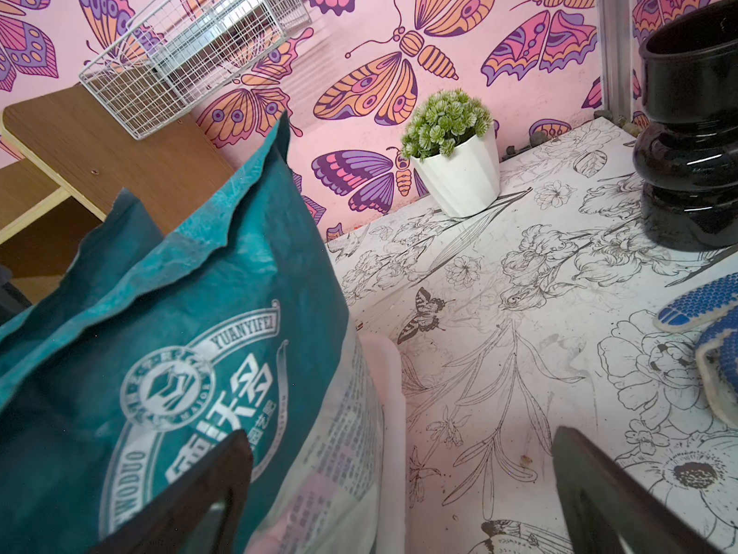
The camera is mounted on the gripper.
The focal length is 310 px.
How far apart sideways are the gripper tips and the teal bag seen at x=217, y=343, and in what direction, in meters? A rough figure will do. Left: 0.07 m.
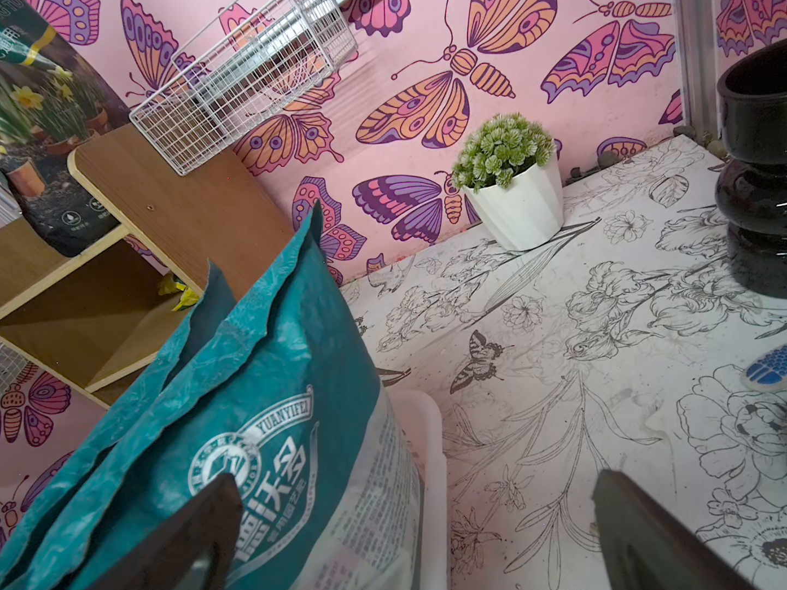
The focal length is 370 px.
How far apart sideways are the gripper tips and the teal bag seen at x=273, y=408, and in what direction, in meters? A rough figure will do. Left: 0.06 m.
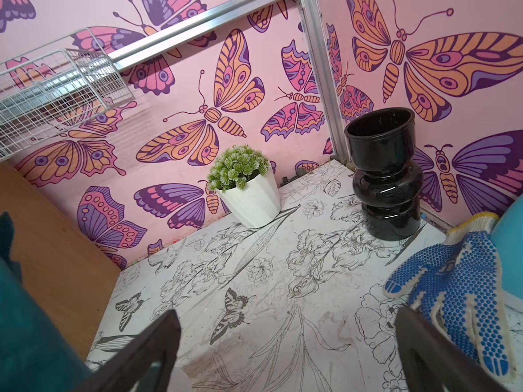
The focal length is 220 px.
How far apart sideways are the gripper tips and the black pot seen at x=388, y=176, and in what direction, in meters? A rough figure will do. Right: 0.14 m.
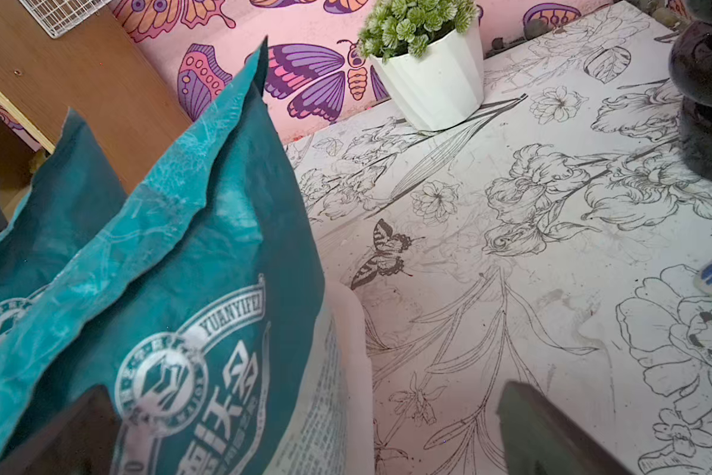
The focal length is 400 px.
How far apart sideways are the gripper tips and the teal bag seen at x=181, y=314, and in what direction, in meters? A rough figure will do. Left: 0.04 m.
